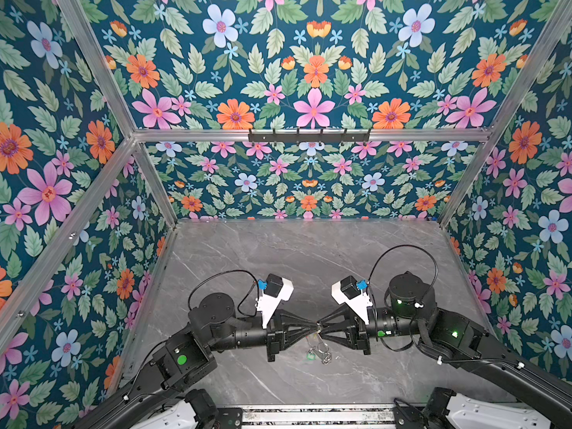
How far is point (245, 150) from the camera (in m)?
1.013
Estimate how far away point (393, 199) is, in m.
1.192
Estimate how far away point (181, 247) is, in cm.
115.8
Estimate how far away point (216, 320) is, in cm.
44.3
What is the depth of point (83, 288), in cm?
77.4
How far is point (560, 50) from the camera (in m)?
0.735
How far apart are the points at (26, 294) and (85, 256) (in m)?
0.232
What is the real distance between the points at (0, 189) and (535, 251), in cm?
129.2
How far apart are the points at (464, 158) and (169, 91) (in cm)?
102.1
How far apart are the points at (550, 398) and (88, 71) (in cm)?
122.6
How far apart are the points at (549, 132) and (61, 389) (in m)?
1.417
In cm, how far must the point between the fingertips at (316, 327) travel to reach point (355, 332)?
7.6
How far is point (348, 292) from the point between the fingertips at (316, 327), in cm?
10.1
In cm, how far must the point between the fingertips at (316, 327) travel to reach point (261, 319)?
11.1
